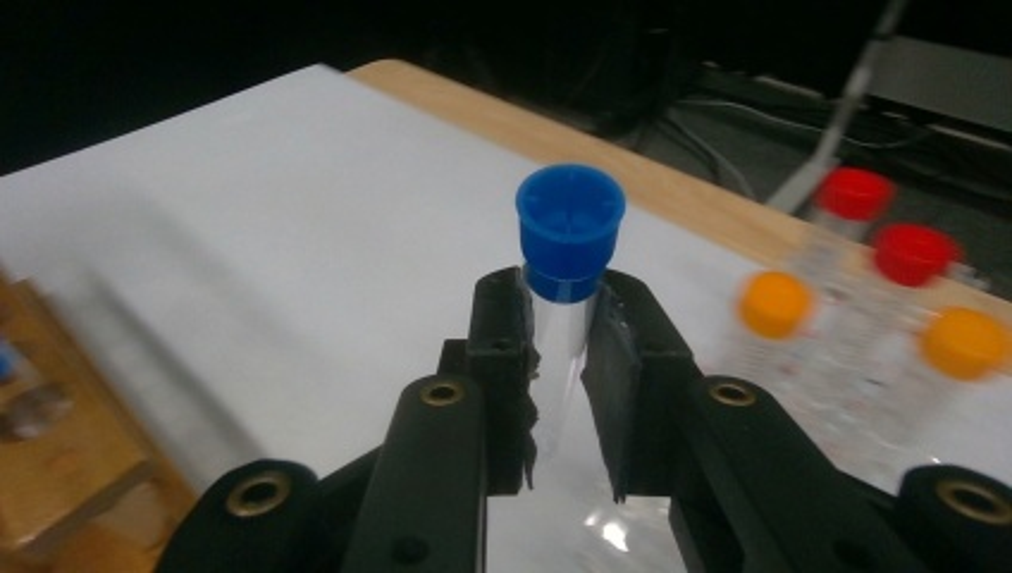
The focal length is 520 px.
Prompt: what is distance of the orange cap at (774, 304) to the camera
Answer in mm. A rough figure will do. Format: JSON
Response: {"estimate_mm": 157}

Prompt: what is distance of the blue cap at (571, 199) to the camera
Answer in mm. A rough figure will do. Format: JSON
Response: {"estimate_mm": 67}

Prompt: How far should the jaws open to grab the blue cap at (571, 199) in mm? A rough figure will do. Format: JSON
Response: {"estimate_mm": 12}

